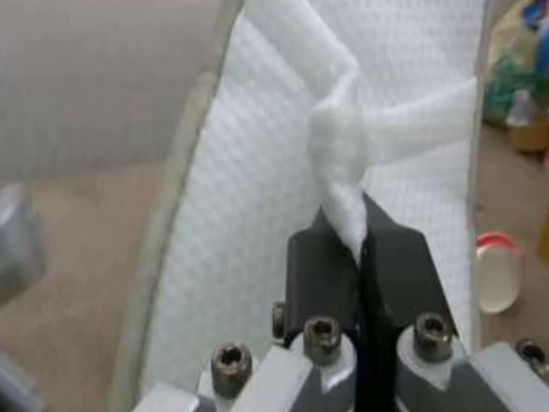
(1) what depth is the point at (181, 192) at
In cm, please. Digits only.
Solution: 14.8
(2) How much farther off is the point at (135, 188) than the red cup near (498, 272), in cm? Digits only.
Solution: 26.4
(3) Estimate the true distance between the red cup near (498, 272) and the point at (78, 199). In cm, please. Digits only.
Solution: 81.5
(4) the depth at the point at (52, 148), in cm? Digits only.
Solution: 97.6
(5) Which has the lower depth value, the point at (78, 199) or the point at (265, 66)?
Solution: point at (265, 66)
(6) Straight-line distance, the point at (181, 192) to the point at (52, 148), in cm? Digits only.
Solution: 93.6
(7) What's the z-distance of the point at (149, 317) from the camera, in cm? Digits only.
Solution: 14.6
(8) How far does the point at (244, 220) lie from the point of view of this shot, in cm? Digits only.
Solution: 14.9
